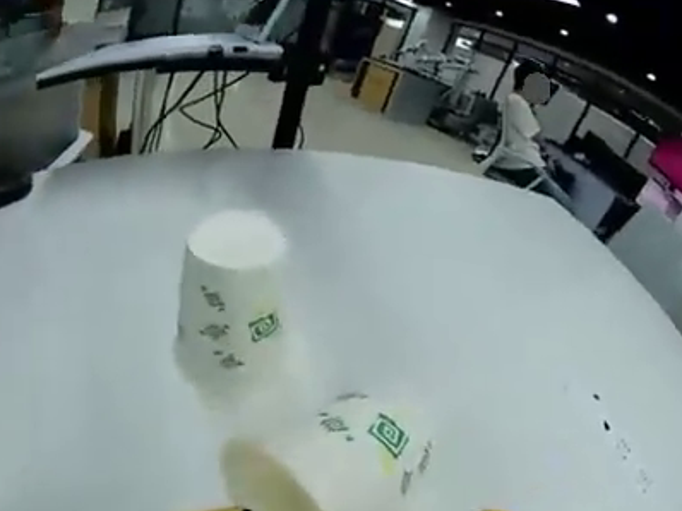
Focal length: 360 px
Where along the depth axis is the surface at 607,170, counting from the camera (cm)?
295.6 centimeters
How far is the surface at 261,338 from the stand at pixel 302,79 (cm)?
45.7 centimeters
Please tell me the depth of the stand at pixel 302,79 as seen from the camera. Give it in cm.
50.8 centimeters
